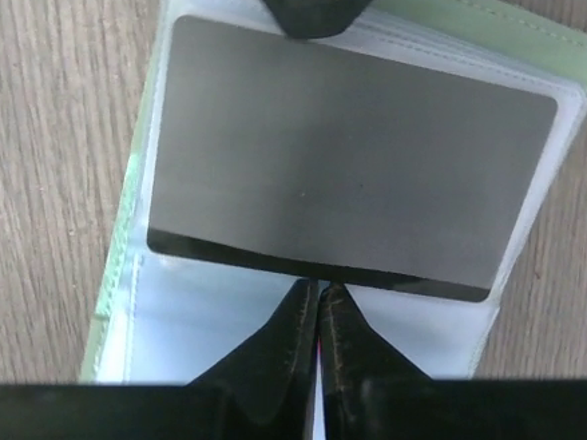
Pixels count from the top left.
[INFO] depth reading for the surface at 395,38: 0.124 metres
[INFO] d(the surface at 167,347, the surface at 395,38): 0.092 metres
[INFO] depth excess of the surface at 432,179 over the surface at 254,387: 0.053 metres
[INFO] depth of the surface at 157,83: 0.126 metres
